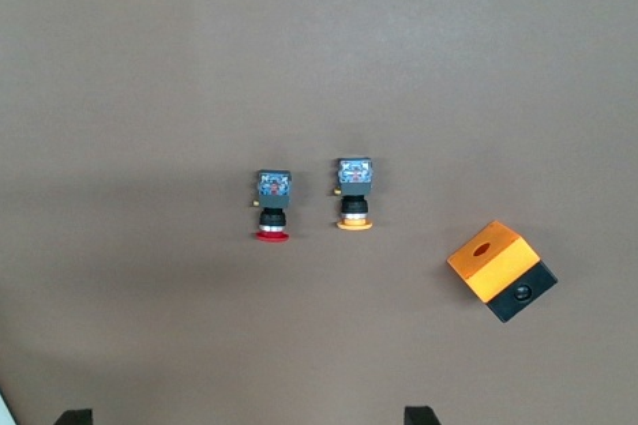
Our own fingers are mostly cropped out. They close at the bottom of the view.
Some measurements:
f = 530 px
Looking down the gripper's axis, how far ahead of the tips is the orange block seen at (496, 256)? 37.0 cm along the approach axis.
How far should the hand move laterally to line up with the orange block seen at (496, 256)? Approximately 23.1 cm right.
